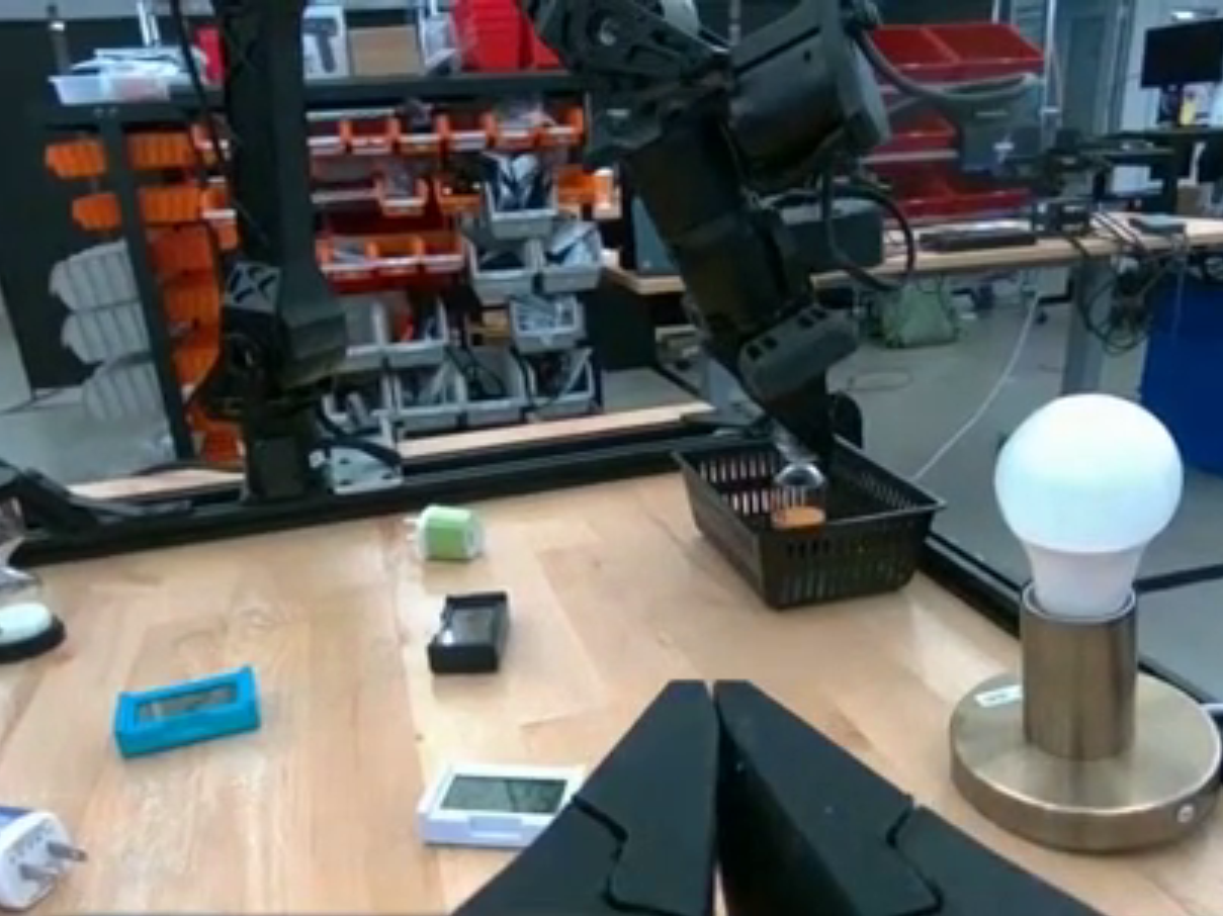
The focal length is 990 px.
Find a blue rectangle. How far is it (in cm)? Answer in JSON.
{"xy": [177, 714], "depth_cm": 45.7}
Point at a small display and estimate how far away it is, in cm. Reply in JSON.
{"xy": [481, 793], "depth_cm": 39.2}
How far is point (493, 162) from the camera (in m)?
2.15
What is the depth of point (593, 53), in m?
0.49
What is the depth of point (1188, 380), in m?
3.04
